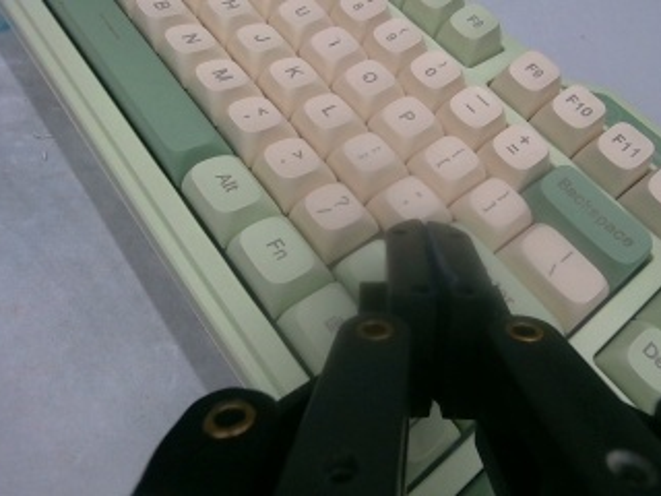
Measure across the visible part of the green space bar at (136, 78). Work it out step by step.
Physical size ≈ 1.7 cm
Endpoints: (113, 96), (160, 61)
Size in pixels = √((160 − 113)² + (96 − 61)²) = 59 px
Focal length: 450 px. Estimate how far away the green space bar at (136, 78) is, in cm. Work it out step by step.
Depth = focal length × physical size ÷ size in pixels = 450 × 1.7 ÷ 59 = 13.0 cm
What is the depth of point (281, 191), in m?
0.118
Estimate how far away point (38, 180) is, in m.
0.137
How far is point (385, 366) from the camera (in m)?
0.065
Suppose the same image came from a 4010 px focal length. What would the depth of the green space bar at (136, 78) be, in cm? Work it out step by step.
Depth = focal length × physical size ÷ size in pixels = 4010 × 1.7 ÷ 59 = 115.5 cm
